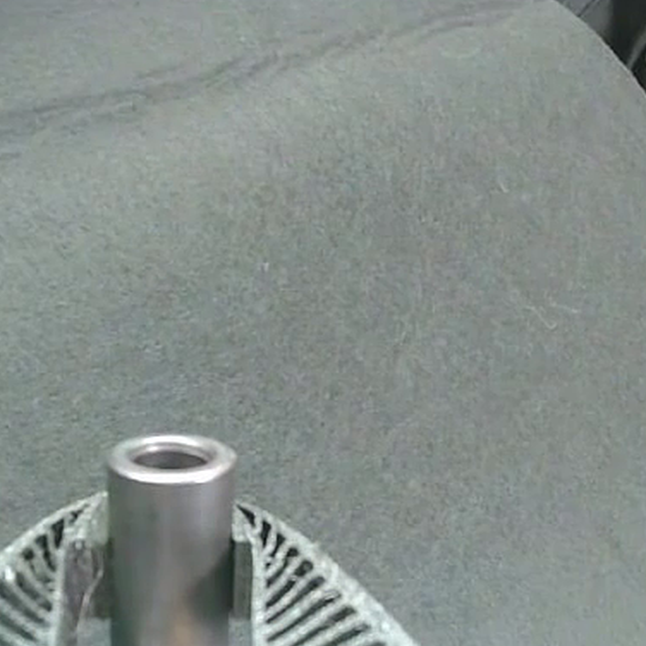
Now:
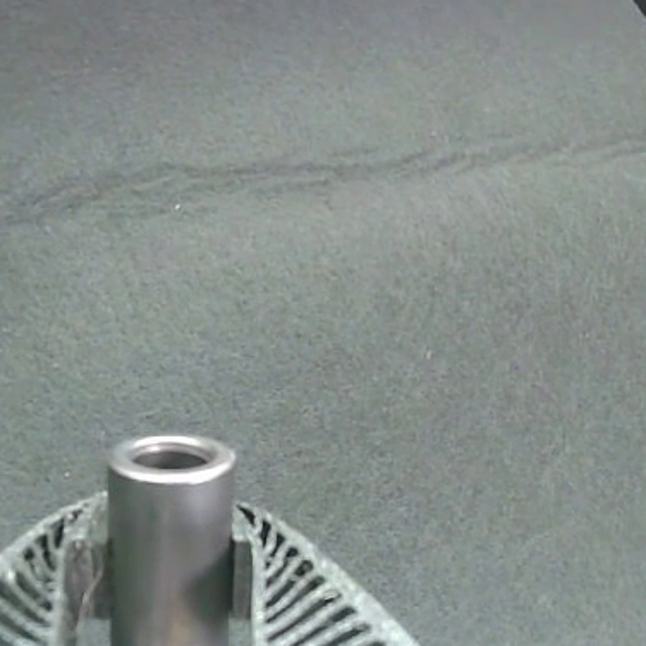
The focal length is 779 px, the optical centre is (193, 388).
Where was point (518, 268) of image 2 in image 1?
[345, 164]
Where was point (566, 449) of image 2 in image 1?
[415, 334]
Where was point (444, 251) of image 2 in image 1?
[268, 159]
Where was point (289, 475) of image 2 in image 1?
[138, 415]
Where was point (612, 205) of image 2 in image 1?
[432, 84]
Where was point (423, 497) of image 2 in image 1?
[280, 410]
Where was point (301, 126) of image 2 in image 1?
[100, 51]
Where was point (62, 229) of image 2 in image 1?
out of view
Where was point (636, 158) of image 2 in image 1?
[450, 34]
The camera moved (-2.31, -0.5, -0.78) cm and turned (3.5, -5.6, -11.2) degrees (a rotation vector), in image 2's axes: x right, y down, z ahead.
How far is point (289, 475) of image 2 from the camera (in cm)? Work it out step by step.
Match in image 1: (138, 415)
Lens distortion: small
Without the rotation = (138, 415) rotated by (-3.5, 5.6, 11.2) degrees = (205, 459)
Disparity in x = 205 - 289 = -84 px
Pixels from centre = 205 - 193 = 12 px
Depth = (focal length * move right - pixels from centre * move ahead) / disparity = (779 * (-2.31) - 12 * (-0.78)) / (-84) = (-1799.49 - (-9.36)) / (-84) = -1790.13 / (-84) = 21.3 cm
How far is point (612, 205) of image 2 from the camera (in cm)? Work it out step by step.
Match in image 1: (432, 84)
Lens distortion: small
Without the rotation = (432, 84) rotated by (-3.5, 5.6, 11.2) degrees = (564, 187)
Disparity in x = 564 - 612 = -48 px
Pixels from centre = 564 - 193 = 371 px
Depth = (focal length * move right - pixels from centre * move ahead) / disparity = (779 * (-2.31) - 371 * (-0.78)) / (-48) = (-1799.49 - (-289.38)) / (-48) = -1510.11 / (-48) = 31.5 cm
